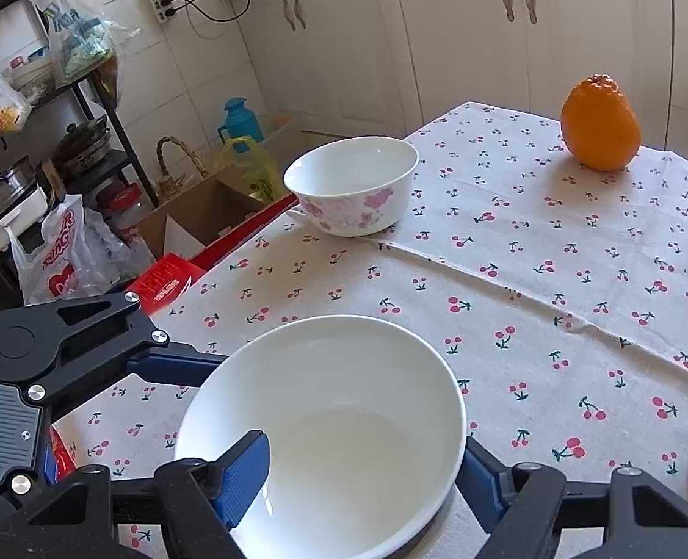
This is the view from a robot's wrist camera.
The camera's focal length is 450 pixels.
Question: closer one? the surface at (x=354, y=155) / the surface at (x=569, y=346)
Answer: The surface at (x=569, y=346)

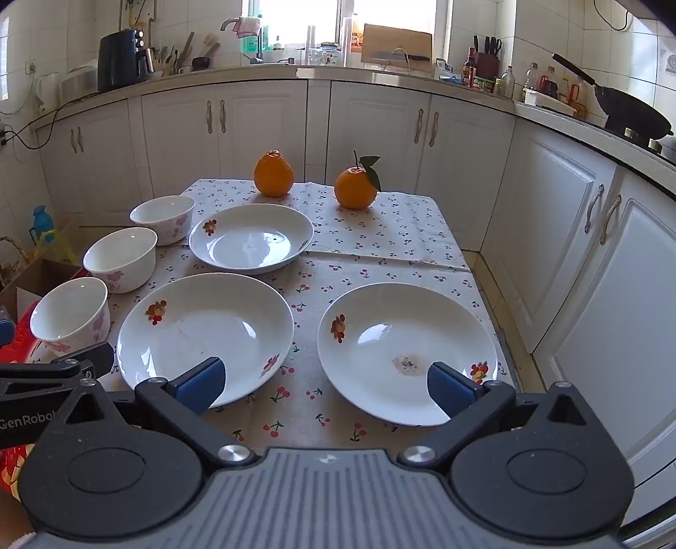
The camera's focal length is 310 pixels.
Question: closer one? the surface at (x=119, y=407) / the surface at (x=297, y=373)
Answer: The surface at (x=119, y=407)

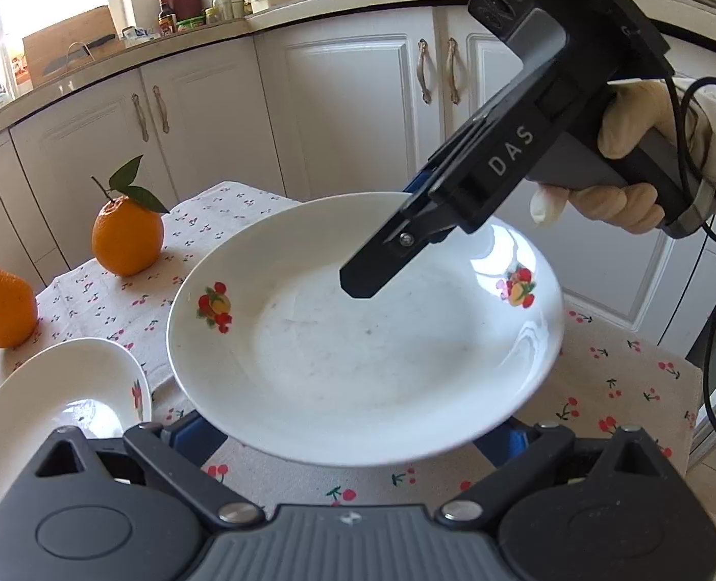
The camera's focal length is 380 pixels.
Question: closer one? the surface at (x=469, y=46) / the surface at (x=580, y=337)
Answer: The surface at (x=580, y=337)

